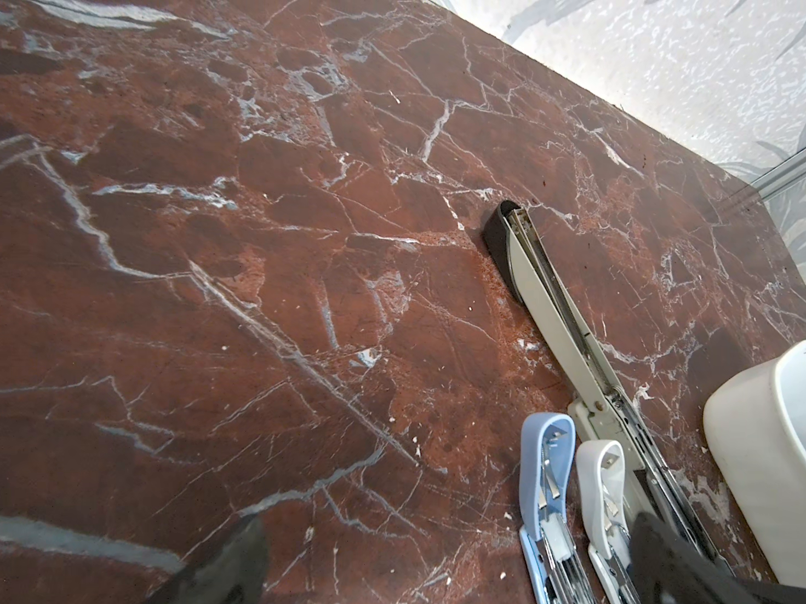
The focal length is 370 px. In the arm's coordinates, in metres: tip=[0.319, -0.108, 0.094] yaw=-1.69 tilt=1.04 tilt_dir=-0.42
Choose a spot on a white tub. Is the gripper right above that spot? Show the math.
White tub: pixel (772, 416)
Where the gripper would land: (353, 540)
Offset right in the image: about 0.271 m
Offset up in the image: about 0.071 m
Image right, in the arm's axes = (cos(yaw), sin(yaw)) = (cos(-1.69), sin(-1.69)) = (-0.119, -0.993)
Image up, in the arm's axes = (-sin(yaw), cos(yaw)) = (0.993, -0.119)
Move = offset right * image right + offset up * image up = 0.271 * (-0.119, -0.993) + 0.071 * (0.993, -0.119) = (0.038, -0.278) m
Goal = tip + move = (0.319, -0.108) + (0.038, -0.278) = (0.357, -0.386) m
Distance to move = sqrt(0.038^2 + (-0.278)^2) = 0.281 m
Lined up (within 0.02 m)? 0.281 >= 0.02, so no
